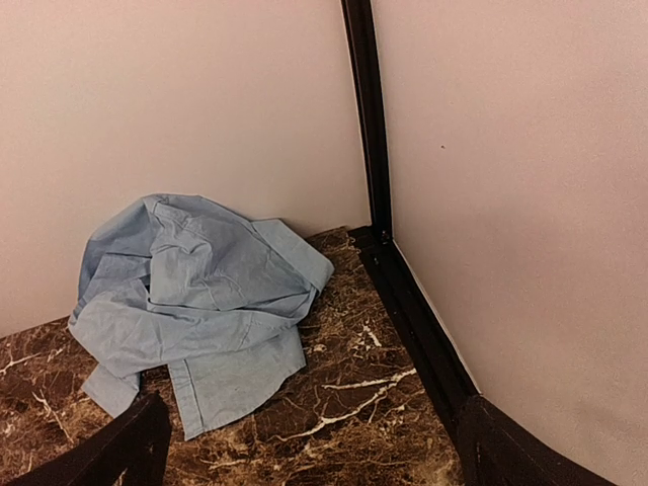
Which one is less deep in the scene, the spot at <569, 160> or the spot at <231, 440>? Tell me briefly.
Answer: Going with the spot at <569, 160>.
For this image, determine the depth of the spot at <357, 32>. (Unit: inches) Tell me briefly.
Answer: The camera is 15 in from the spot at <357, 32>.
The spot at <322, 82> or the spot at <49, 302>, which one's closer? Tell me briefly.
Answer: The spot at <322, 82>, by the look of it.
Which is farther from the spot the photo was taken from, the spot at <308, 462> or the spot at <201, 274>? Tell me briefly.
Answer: The spot at <201, 274> is further away.
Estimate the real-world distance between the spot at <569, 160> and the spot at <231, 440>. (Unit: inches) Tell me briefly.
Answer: Somewhere around 17 in.
